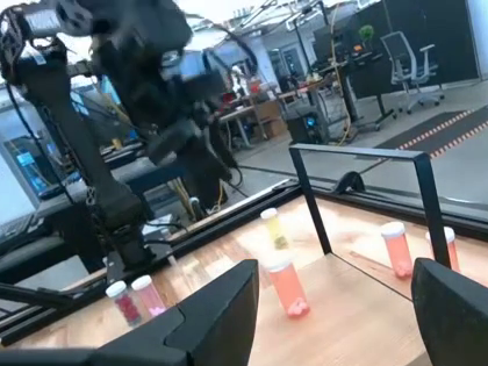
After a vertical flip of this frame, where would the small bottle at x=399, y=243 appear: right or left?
right
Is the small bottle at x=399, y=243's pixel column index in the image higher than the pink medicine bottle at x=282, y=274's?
yes
